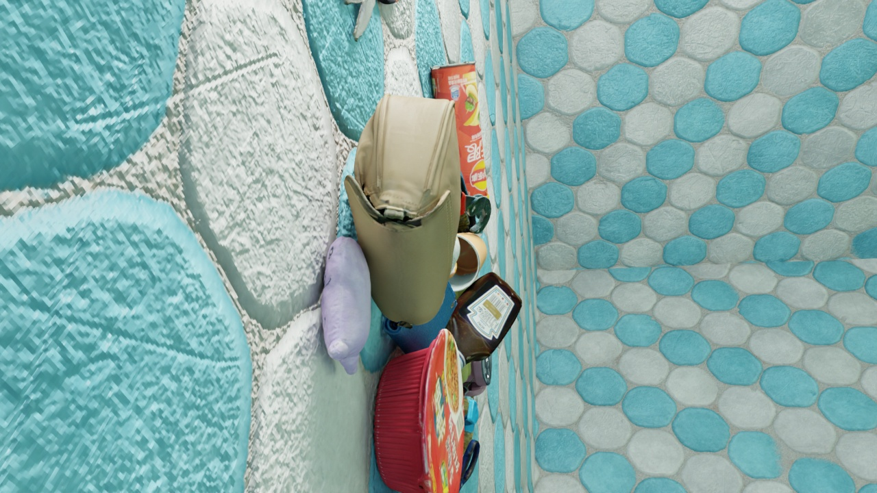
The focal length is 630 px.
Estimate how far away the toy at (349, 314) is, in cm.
50.1
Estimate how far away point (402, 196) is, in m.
0.513
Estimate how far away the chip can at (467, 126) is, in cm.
97.2
